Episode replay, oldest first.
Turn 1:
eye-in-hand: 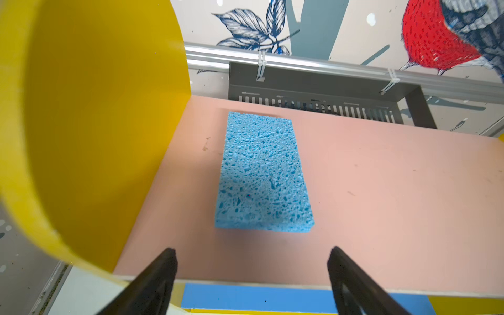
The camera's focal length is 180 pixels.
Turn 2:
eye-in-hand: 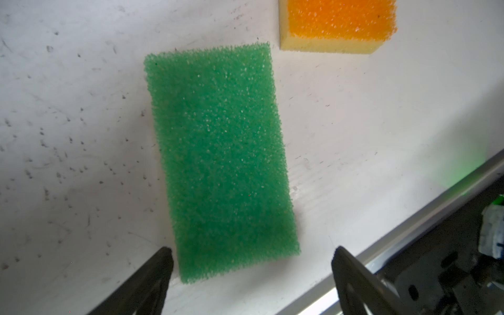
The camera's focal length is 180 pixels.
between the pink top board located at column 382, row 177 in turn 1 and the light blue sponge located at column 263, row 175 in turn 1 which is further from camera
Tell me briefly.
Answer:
the pink top board
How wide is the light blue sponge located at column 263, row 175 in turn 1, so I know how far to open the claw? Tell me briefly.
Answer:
0.073 metres
